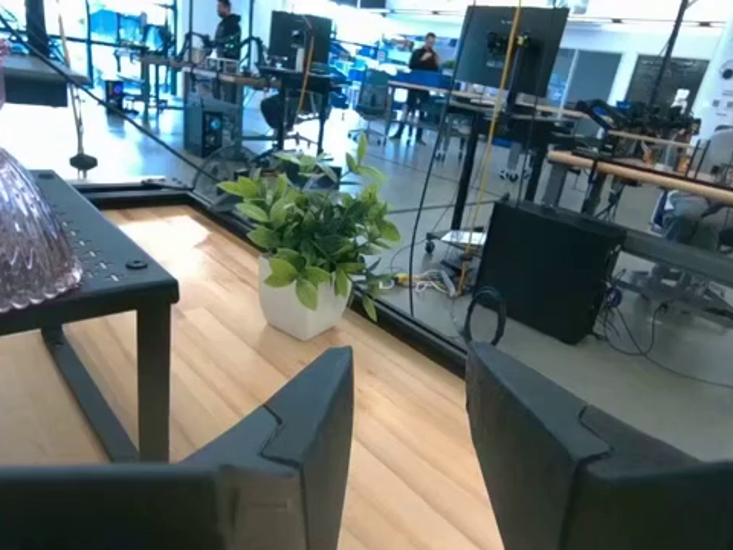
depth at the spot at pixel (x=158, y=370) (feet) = 0.8
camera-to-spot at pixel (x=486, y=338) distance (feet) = 7.5
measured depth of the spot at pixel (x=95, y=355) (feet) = 1.3
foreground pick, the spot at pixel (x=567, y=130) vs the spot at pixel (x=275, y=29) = spot at pixel (x=567, y=130)
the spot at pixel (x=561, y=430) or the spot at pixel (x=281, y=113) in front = spot at pixel (x=561, y=430)
